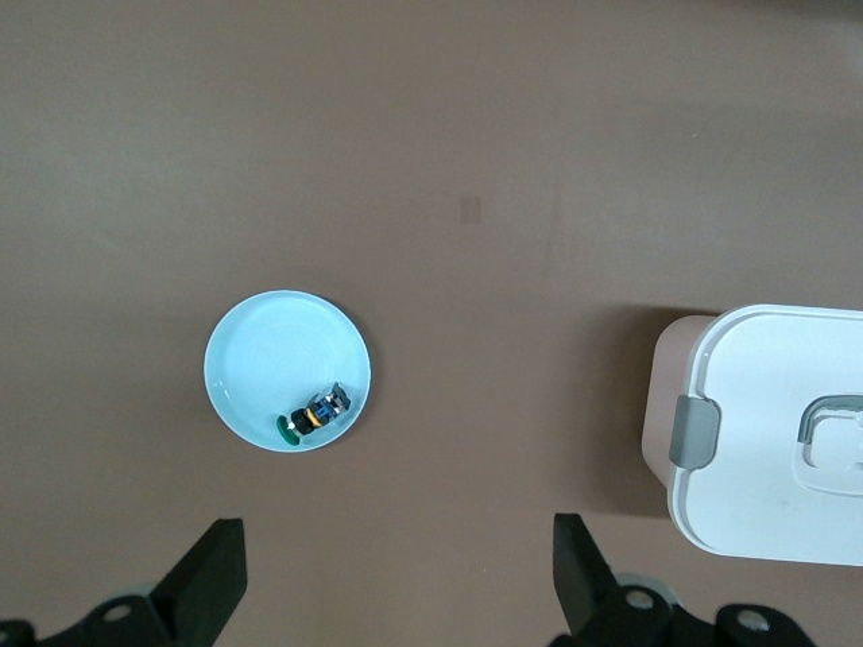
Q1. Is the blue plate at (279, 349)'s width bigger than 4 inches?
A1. yes

